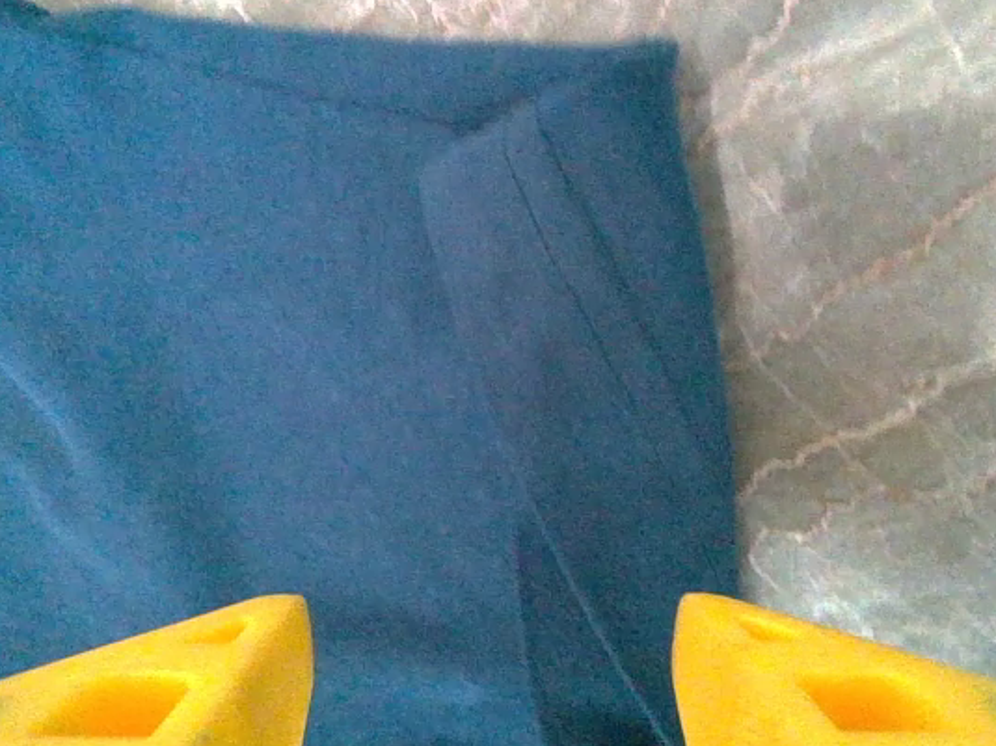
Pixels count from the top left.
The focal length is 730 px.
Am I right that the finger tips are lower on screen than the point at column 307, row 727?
No.

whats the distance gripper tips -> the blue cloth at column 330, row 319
71 mm.

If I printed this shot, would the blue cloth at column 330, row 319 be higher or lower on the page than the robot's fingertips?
Higher.

